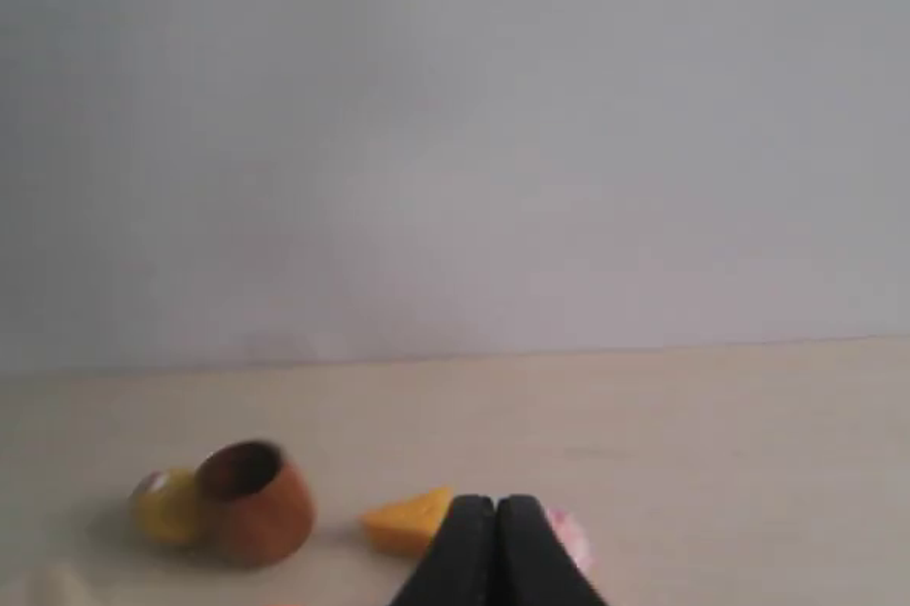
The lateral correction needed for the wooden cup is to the left.
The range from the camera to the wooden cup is 523 mm.
